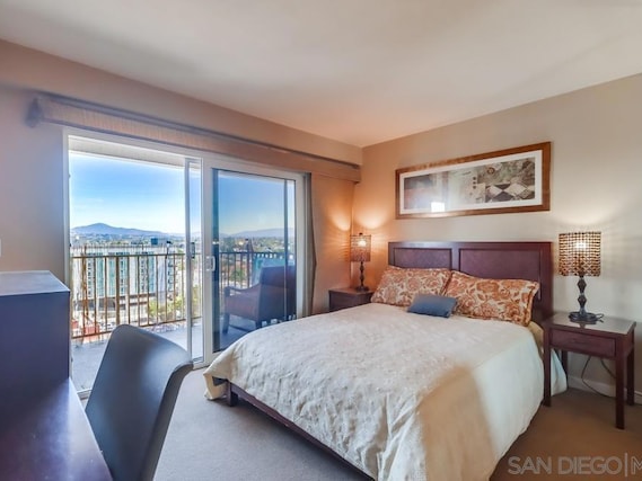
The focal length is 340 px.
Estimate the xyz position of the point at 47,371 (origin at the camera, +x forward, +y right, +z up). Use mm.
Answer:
(1082, -867, -415)

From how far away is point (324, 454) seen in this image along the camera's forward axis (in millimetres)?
1959

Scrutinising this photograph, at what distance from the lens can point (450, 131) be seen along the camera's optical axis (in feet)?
11.7

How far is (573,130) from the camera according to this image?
2.82 metres

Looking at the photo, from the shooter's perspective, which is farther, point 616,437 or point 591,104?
point 591,104

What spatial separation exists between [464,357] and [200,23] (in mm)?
2408

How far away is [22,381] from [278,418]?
1361 millimetres

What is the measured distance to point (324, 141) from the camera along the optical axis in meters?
4.01

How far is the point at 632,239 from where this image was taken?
255cm

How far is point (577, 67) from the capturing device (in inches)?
95.1

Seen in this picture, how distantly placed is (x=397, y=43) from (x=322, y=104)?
106cm

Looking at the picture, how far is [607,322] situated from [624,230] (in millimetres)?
722

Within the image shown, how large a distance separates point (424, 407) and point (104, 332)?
4100mm

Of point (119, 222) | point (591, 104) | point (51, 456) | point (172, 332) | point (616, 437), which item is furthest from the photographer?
point (172, 332)

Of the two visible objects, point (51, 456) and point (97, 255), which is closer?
point (51, 456)

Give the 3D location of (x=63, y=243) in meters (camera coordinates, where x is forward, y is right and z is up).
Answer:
(2.40, -1.81, -0.02)

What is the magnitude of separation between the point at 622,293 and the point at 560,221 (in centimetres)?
69

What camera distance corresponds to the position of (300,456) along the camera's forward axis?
193 centimetres

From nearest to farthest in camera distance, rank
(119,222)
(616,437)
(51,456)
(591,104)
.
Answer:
1. (51,456)
2. (616,437)
3. (591,104)
4. (119,222)

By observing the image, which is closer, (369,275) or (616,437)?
(616,437)

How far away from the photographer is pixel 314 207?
154 inches

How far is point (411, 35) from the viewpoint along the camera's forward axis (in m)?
2.05

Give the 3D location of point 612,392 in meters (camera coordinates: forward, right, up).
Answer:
(2.65, 2.26, -1.18)
